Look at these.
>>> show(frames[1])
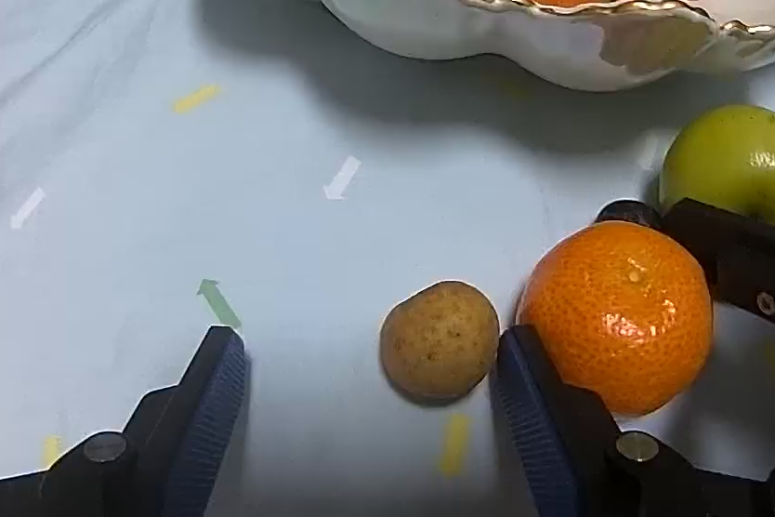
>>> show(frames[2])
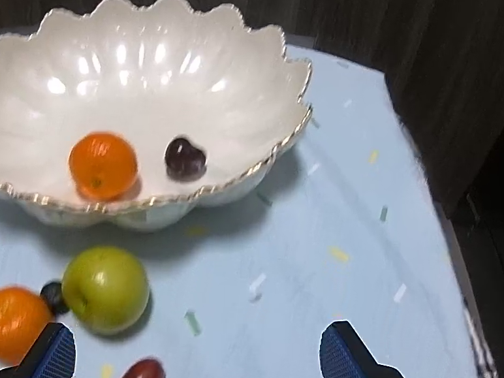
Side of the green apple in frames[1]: right.
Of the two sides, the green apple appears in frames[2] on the left.
